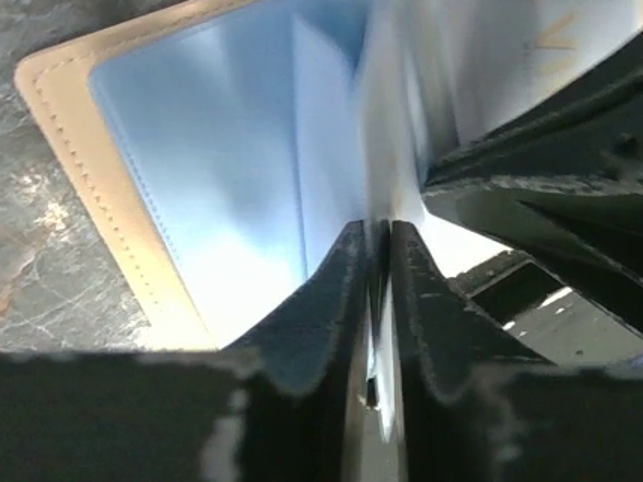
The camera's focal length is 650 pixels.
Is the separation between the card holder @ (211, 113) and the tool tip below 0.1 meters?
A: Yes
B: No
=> A
